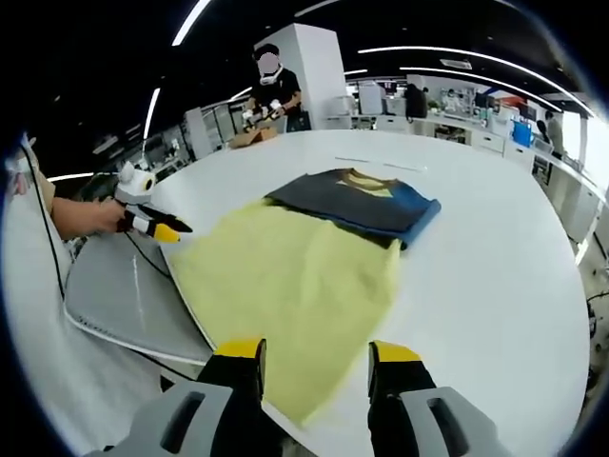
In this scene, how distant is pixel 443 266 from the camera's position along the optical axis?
0.21 meters

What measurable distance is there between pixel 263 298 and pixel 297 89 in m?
1.85

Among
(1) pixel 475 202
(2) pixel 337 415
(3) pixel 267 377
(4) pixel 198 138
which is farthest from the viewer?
(4) pixel 198 138

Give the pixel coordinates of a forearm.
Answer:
(81, 214)

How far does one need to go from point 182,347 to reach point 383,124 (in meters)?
2.60

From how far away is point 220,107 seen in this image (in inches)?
178.09

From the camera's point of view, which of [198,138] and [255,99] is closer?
[255,99]

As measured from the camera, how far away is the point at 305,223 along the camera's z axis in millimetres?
327

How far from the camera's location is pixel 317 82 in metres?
2.25

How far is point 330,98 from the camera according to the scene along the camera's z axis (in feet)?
8.28

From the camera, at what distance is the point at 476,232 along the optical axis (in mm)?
243

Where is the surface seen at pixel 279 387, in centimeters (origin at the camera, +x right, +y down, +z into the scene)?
(-2.8, 12.2, 14.2)

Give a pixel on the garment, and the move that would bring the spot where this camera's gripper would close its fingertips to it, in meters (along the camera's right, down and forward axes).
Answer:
[357, 200], offset (0.069, -0.137, 0.221)

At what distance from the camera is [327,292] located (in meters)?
0.22

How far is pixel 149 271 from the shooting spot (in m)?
0.32

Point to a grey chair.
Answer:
(114, 295)

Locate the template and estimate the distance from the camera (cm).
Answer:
[285,286], 23.3 cm

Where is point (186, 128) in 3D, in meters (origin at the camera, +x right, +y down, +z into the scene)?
(-3.627, -3.428, 4.254)

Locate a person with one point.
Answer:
(271, 90)

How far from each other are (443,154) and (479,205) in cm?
39.1

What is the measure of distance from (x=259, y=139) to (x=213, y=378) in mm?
1544

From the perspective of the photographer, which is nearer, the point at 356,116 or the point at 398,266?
the point at 398,266
